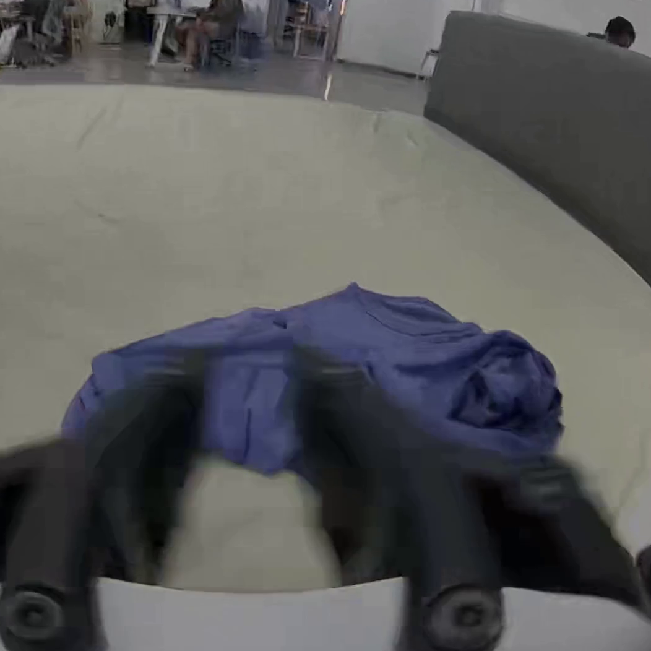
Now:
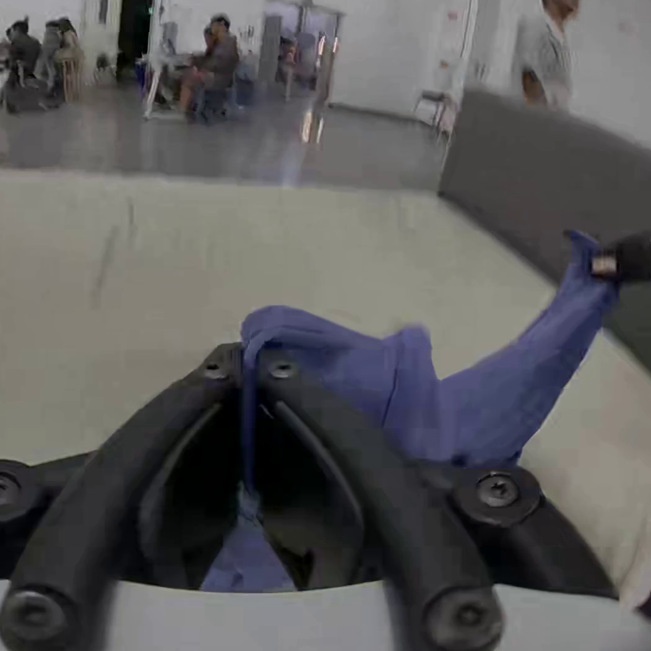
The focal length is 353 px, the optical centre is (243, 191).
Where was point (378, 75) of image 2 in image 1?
[386, 35]
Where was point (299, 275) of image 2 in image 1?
[267, 149]
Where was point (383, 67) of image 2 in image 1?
[392, 26]
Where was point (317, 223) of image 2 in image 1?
[294, 121]
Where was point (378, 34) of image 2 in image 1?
out of view
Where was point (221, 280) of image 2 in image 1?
[191, 146]
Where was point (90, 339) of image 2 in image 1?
[62, 175]
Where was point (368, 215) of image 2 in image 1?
[348, 123]
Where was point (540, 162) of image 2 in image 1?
[516, 70]
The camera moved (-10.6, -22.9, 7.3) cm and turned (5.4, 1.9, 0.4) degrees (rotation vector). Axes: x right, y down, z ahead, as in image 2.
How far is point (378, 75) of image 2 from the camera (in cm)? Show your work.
Same point in image 1: (386, 35)
Lens distortion: too large to triangulate
Depth ≈ 721.4 cm
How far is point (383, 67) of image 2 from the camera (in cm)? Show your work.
Same point in image 1: (392, 26)
Lens distortion: too large to triangulate
Depth ≈ 715.5 cm
